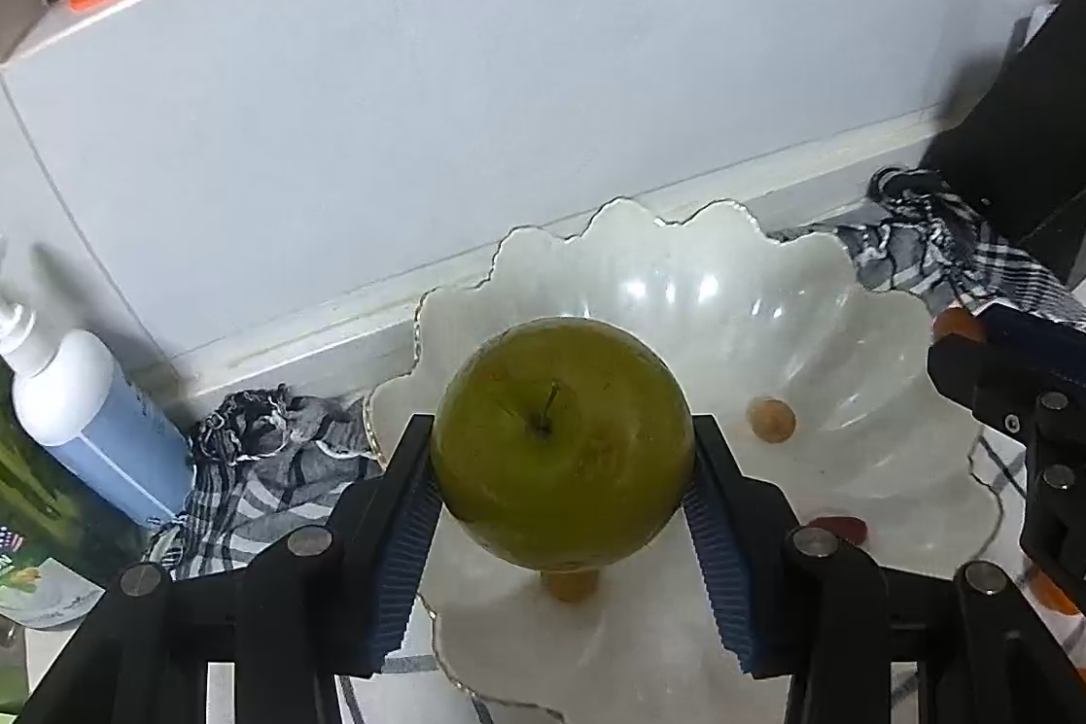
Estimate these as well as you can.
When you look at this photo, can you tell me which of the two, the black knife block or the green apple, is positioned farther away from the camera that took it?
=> black knife block
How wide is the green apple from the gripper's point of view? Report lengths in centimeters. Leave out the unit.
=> 4.4
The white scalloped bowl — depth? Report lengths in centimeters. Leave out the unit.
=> 32.8
